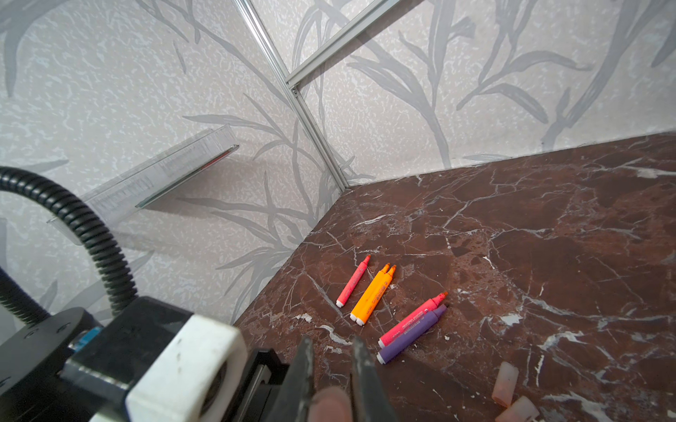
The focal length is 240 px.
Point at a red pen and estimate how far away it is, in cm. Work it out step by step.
Location: (360, 270)
Opposite edges: (338, 306), (369, 255)
Span in the image = √((369 − 338)² + (306 − 255)²) = 60 px
True span ≈ 12.1 cm
Distance = focal length × true span / span in the image = 240 × 12.1 / 60 = 48.4 cm
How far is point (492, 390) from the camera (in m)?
0.250
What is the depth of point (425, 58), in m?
0.538
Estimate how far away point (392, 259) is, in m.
0.478
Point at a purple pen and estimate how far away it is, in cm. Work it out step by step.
Location: (390, 350)
Opposite edges: (378, 360), (446, 306)
Span in the image = √((446 − 378)² + (360 − 306)²) = 87 px
True span ≈ 11.8 cm
Distance = focal length × true span / span in the image = 240 × 11.8 / 87 = 32.6 cm
